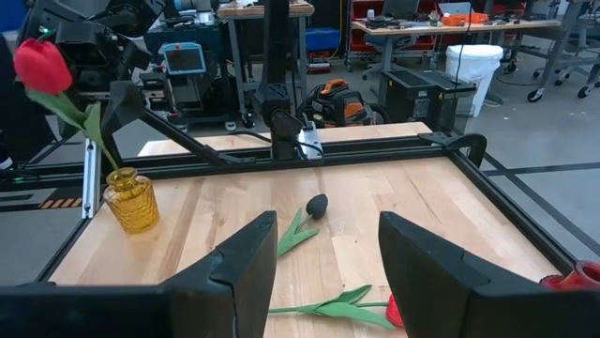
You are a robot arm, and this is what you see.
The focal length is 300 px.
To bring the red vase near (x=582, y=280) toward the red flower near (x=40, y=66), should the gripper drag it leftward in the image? yes
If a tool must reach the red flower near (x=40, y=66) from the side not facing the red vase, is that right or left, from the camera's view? left
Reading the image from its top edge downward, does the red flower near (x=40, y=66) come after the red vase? no
